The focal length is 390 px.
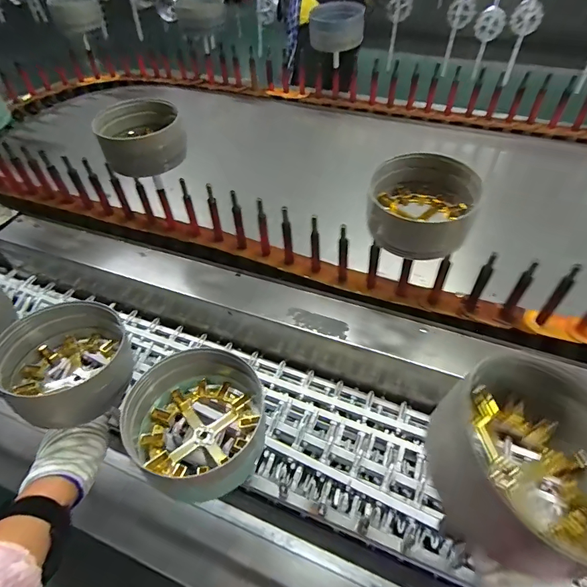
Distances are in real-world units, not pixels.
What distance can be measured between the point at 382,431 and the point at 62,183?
793mm

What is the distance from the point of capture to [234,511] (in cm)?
66.5

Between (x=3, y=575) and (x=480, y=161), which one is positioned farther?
(x=480, y=161)

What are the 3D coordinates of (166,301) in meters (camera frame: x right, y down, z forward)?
(-0.268, 0.015, 0.826)

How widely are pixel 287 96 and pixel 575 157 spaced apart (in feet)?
2.618

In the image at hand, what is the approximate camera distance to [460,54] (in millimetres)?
1921

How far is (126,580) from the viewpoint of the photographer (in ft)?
3.492

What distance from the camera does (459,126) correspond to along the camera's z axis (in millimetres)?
1022

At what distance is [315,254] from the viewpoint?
69.2 centimetres

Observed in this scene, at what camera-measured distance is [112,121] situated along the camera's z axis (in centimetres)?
63.7

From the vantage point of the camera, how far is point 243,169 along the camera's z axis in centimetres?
146.8

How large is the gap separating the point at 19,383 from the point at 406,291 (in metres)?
0.552

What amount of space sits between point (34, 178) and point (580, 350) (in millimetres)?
1106

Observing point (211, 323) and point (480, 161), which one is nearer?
point (211, 323)

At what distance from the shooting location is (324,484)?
0.604 meters

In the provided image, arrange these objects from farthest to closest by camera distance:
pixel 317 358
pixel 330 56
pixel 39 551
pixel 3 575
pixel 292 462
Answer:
pixel 330 56
pixel 317 358
pixel 292 462
pixel 39 551
pixel 3 575

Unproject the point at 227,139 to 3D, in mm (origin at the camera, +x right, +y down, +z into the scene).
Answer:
(-234, -545, 1360)

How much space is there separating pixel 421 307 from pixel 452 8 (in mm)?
1869

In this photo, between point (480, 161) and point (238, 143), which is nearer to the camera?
point (480, 161)

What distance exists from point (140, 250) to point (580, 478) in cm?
79.3

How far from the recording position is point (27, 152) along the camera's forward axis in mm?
795

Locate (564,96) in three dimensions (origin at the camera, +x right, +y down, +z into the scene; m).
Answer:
(0.632, -0.462, 0.903)

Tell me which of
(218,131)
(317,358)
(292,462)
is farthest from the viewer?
(218,131)
